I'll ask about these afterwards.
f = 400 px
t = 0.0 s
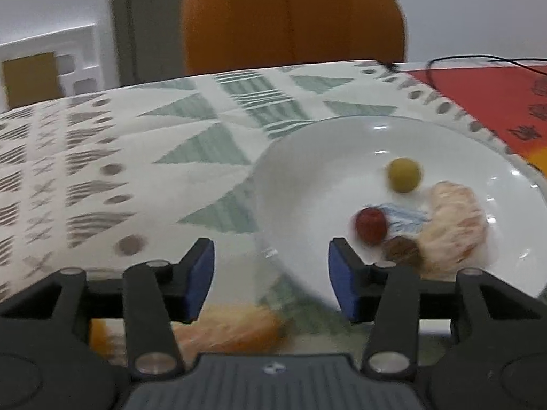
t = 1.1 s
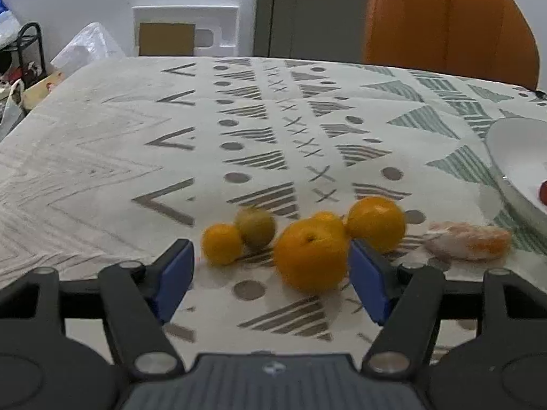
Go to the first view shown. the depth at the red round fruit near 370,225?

23.9 cm

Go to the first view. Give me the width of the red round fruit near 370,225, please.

2.3 cm

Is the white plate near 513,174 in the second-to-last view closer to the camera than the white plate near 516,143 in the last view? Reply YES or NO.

YES

